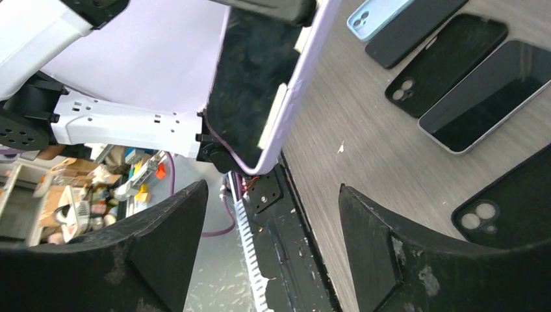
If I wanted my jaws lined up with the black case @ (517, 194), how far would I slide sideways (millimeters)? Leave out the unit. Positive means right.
+244
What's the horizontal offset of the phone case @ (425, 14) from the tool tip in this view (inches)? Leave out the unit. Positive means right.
+9.0
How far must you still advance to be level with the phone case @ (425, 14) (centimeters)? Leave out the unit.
35.7
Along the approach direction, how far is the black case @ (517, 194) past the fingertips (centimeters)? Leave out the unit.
6.7
